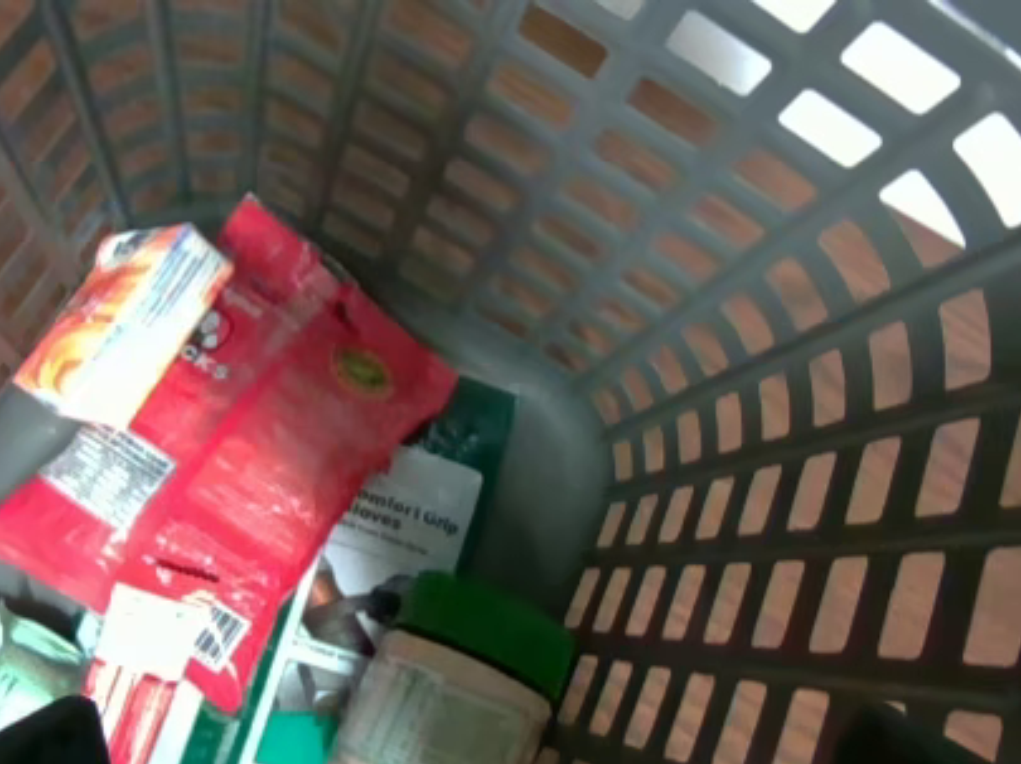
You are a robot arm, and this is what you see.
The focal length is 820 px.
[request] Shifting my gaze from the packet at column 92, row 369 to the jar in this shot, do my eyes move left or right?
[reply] right
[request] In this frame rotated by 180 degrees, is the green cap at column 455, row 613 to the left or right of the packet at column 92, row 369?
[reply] left
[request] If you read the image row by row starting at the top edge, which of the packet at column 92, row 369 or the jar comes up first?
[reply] the packet
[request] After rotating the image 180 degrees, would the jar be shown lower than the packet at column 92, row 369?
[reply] no
